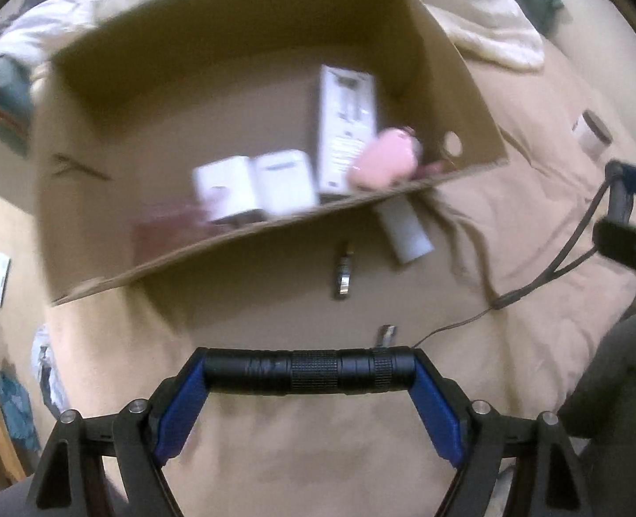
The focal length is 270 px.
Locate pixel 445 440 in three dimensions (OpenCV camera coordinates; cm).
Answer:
(4.1, 5.7, 6.5)

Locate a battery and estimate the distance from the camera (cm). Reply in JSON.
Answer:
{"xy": [344, 271], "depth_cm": 19.4}

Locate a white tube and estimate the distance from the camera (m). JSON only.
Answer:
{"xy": [405, 234], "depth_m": 0.192}

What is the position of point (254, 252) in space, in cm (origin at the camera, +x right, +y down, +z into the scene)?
(-4.7, -0.5, 19.7)

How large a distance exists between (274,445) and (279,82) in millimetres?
295

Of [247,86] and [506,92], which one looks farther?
[506,92]

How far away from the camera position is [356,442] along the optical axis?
6.19 inches

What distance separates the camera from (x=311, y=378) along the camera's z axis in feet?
0.315

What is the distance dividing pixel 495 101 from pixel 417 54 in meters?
0.182

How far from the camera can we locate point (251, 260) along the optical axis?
0.641 ft

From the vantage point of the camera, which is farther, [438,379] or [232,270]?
[232,270]

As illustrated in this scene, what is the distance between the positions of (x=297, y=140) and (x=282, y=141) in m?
0.012

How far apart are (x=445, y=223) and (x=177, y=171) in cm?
22.5

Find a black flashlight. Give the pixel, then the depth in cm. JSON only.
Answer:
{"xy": [312, 376], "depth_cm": 9.6}

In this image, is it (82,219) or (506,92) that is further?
(506,92)

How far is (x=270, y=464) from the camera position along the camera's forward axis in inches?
5.92

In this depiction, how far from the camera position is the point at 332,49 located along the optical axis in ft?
0.706

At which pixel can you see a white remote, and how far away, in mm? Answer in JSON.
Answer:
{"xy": [346, 126], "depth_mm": 198}

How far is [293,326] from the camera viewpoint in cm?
18.3

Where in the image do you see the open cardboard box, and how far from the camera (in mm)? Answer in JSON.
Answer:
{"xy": [246, 126], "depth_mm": 203}

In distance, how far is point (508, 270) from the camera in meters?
0.197

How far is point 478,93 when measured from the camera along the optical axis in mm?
134
